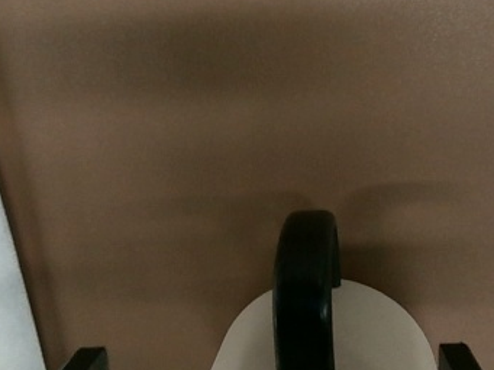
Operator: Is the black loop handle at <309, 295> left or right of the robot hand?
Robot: right
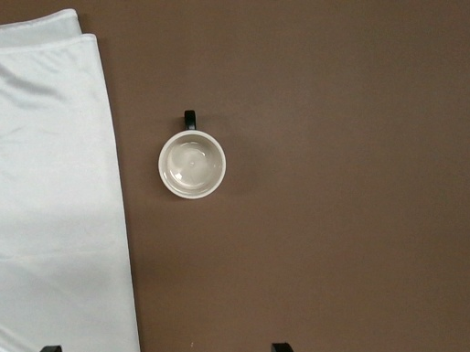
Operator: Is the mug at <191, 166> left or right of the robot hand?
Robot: right
